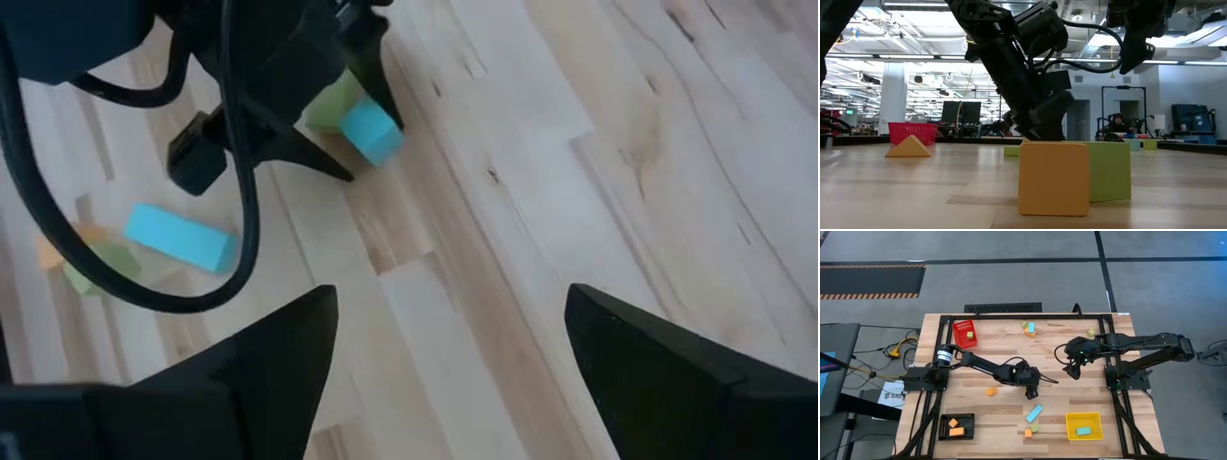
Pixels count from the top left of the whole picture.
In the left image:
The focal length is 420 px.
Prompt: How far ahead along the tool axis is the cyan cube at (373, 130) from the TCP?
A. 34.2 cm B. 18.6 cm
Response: B.

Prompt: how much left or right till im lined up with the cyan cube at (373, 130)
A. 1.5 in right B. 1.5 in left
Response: B.

